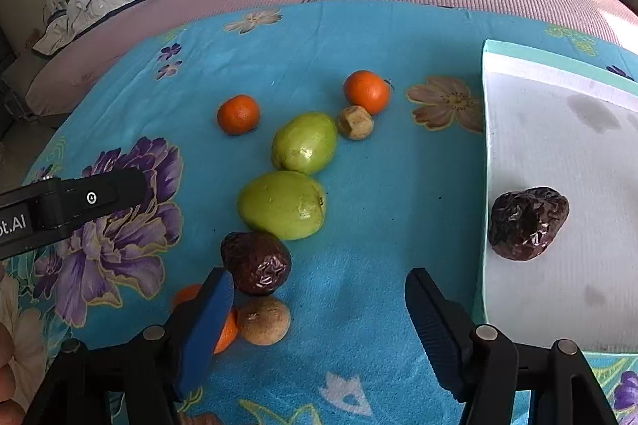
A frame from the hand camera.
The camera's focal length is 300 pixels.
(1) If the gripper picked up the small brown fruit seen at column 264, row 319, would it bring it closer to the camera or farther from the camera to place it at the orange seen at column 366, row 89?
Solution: farther
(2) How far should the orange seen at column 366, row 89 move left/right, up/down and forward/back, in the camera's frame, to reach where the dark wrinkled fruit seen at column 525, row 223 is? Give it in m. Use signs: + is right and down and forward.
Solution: [0.062, 0.088, -0.088]
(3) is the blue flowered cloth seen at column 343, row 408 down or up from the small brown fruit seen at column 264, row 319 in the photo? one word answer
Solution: down
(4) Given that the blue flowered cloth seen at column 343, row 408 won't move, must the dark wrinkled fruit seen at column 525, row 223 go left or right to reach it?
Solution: left
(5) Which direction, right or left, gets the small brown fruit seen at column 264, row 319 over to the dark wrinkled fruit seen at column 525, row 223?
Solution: right
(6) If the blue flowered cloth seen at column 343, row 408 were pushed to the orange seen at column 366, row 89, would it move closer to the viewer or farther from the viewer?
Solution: farther
